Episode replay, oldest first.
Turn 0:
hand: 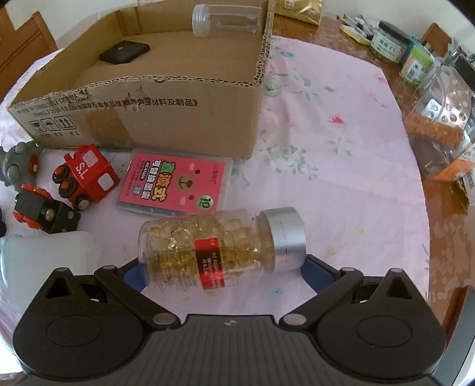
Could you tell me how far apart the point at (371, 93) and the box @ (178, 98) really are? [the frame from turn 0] Approximately 265 millimeters
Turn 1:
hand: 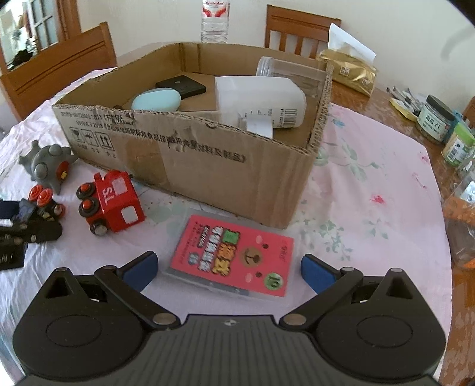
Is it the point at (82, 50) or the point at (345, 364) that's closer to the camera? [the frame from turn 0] The point at (345, 364)
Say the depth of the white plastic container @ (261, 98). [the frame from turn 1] Approximately 182 millimeters
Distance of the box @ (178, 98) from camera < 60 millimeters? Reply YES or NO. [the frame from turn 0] NO
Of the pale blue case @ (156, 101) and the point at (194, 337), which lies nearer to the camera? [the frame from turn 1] The point at (194, 337)
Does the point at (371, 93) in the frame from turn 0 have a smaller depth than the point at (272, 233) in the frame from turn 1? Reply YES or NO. NO
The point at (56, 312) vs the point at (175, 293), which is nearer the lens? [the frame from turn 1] The point at (56, 312)
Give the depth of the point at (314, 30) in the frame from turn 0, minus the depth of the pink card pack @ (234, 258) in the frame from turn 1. 164 millimeters
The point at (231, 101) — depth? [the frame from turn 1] Approximately 181 millimeters
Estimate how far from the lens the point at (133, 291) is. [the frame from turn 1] Approximately 69 millimeters
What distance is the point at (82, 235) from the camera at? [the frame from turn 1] Approximately 157 millimeters
